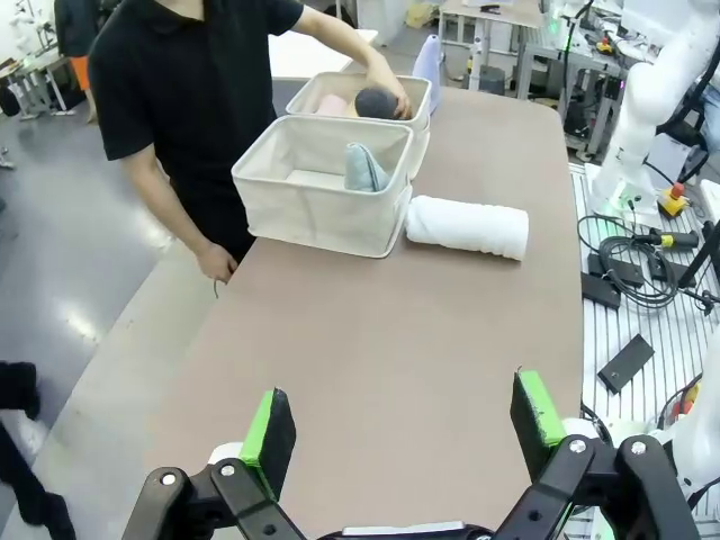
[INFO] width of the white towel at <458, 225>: 7.9 cm
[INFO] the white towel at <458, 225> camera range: 65.8 cm
